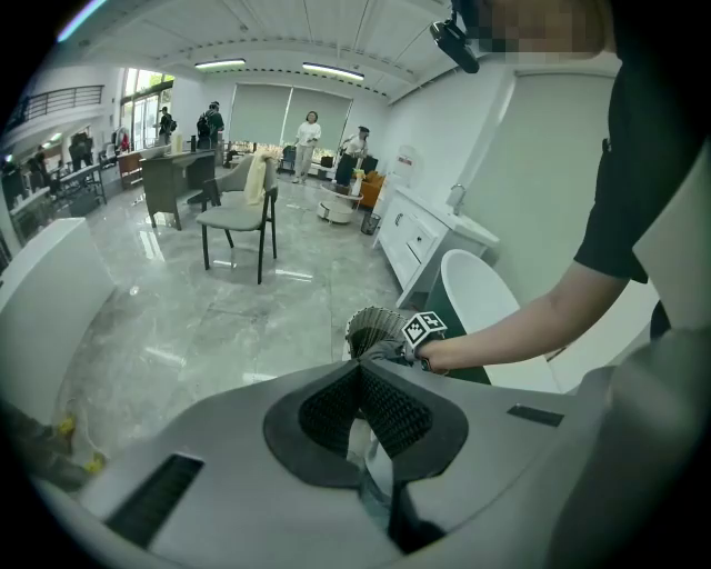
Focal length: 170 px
Tell me the distance from the camera to the chair at column 239, row 217. Give it in mm. Answer: I'd say 906 millimetres.
Tell me the distance from the camera to the white vanity cabinet at column 422, row 235. Give it in mm. Answer: I'd say 1188 millimetres.
Tell me the distance from the camera to the spot at column 318, row 183. Give it in mm. Answer: I'd say 4004 millimetres.
Tell me the distance from the camera to the basket at column 372, row 328. Give it in mm. Answer: I'd say 823 millimetres.
